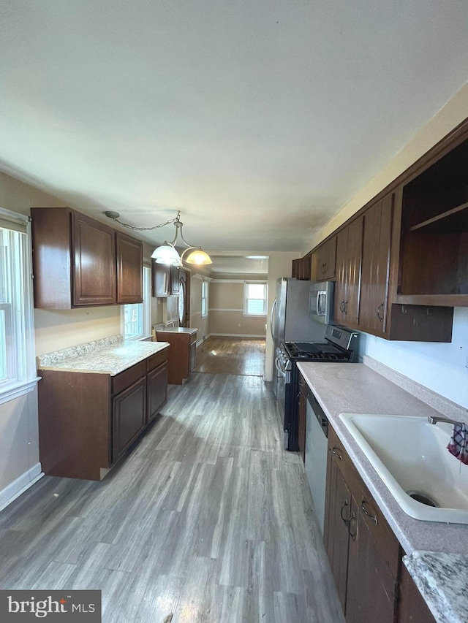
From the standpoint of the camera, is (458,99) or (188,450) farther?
(188,450)

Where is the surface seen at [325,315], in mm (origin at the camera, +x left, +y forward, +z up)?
(-912, 2508, -44)

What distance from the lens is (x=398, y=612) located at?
0.73 meters

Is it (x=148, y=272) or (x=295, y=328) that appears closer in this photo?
(x=295, y=328)

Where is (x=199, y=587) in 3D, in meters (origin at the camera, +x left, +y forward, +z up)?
(0.18, 1.35, -1.48)

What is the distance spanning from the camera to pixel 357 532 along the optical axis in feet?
3.40

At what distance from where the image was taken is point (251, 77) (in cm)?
101

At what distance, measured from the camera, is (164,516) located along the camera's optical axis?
1.79 metres

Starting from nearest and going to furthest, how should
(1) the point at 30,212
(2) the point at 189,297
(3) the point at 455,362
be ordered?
(3) the point at 455,362 → (1) the point at 30,212 → (2) the point at 189,297

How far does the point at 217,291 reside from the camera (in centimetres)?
949

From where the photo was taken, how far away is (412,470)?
123 centimetres

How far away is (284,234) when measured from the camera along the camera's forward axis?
3506 millimetres

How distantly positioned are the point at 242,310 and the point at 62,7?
8837 millimetres

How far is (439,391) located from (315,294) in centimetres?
165

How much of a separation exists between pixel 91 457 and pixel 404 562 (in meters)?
2.26

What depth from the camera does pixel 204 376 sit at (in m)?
5.03

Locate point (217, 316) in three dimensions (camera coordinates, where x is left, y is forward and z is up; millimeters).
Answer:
(626, 9594, -195)

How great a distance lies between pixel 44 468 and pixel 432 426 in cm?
288

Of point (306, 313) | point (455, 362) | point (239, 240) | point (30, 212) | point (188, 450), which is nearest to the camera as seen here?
point (455, 362)

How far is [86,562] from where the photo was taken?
146cm

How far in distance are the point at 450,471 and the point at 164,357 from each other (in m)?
2.82

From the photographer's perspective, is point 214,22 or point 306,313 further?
point 306,313

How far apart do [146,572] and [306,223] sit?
10.8ft
